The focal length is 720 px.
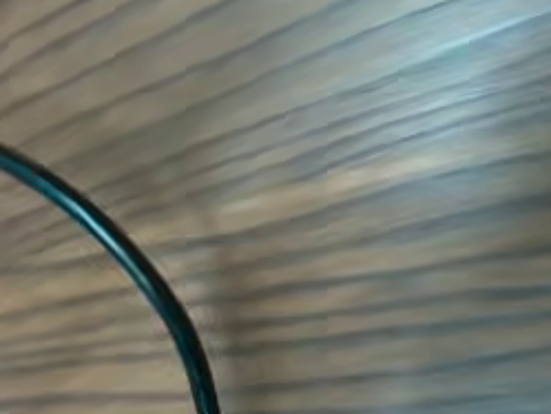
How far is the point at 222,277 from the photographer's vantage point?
0.165 metres

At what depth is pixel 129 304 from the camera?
175 mm

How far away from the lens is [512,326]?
0.470ft

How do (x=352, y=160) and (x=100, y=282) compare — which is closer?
(x=352, y=160)

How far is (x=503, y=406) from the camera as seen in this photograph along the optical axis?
146 millimetres

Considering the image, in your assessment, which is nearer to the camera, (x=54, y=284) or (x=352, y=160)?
(x=352, y=160)

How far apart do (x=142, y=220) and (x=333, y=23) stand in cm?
6.4

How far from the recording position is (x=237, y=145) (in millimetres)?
159

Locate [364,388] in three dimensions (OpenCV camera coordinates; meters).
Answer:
(0.020, 0.040, 0.157)

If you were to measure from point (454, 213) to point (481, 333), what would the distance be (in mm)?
25

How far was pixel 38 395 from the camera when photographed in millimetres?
190

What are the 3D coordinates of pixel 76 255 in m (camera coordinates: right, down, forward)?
(-0.048, 0.012, 0.179)

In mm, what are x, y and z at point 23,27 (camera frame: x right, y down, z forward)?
(-60, -43, 175)

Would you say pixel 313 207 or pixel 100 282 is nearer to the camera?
pixel 313 207

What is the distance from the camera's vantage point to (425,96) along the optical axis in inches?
5.61

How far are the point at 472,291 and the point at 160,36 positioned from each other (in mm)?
87

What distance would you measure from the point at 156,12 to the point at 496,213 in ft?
0.282

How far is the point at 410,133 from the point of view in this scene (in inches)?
5.71

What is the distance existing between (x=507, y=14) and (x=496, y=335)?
0.210 ft

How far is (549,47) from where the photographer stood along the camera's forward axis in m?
0.133
